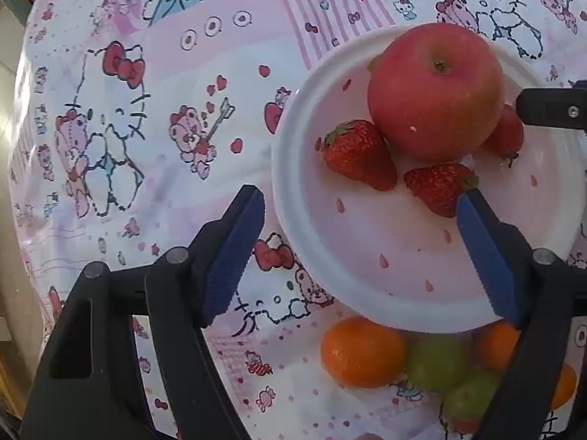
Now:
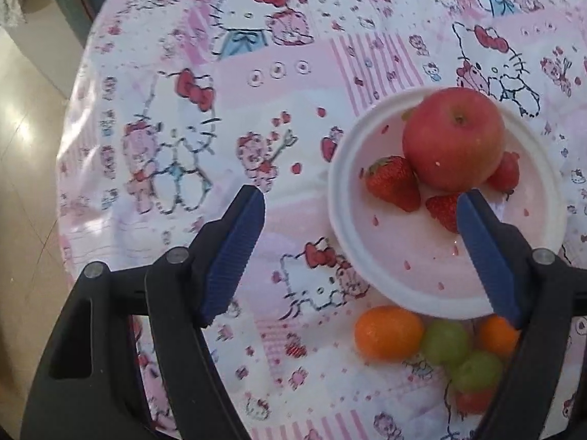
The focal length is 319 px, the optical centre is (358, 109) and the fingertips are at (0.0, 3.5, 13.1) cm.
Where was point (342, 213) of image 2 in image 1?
[294, 200]
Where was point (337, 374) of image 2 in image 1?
[307, 397]
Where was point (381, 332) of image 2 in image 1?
[351, 358]
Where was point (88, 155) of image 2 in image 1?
[29, 157]
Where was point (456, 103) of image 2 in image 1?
[436, 44]
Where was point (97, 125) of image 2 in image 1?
[32, 123]
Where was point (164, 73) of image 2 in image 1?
[92, 51]
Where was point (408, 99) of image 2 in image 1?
[374, 43]
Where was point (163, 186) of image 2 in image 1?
[95, 183]
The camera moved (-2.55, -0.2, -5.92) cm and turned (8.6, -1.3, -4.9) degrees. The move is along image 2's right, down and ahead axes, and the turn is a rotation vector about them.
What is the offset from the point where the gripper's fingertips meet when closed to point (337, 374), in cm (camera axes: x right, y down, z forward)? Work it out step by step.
Match in image 1: (307, 397)
Lens distortion: too large to triangulate
Depth by eye ≈ 15.5 cm
Right of the camera ≈ -1.4 cm
Down from the camera ≈ 17.5 cm
From the fingertips = (right, down, depth) - fingertips = (-1.4, 17.5, 15.5) - (0.0, 3.5, 13.1) = (-1.4, 14.0, 2.4) cm
If I closed now, would that point be between the fingertips? no
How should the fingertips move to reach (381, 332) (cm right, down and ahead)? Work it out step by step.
Match in image 1: (351, 358)
Lens distortion: too large to triangulate
Depth by eye ≈ 15.6 cm
Right of the camera ≈ 1.3 cm
Down from the camera ≈ 13.4 cm
From the fingertips = (right, down, depth) - fingertips = (1.3, 13.4, 15.6) - (0.0, 3.5, 13.1) = (1.3, 9.9, 2.5) cm
If I closed now, would that point be between the fingertips? no
